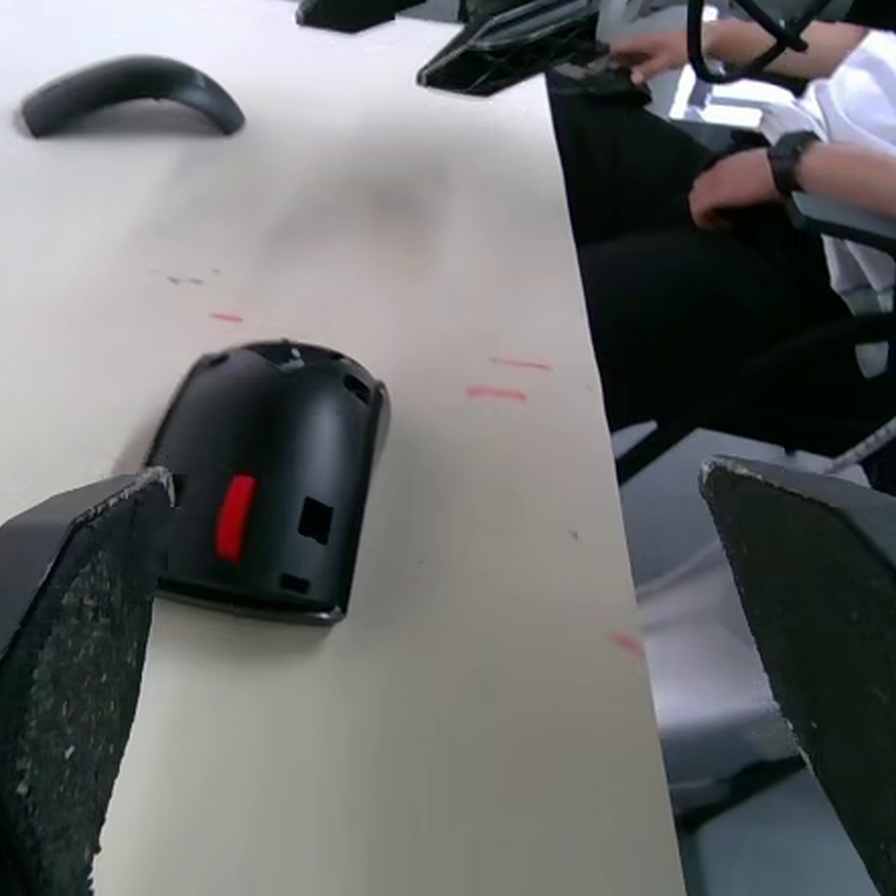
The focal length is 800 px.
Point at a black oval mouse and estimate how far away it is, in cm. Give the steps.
Location: (140, 76)
Edge pixels: (27, 97), (229, 95)
Span in the image = sqrt((229 - 27)^2 + (97 - 95)^2) = 202 px
Real span ≈ 10.0 cm
Distance from the camera = focal length * real span / span in the image = 800 * 10.0 / 202 = 39.6 cm
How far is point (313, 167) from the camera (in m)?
0.395
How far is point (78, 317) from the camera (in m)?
0.276
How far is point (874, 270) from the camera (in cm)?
80.4
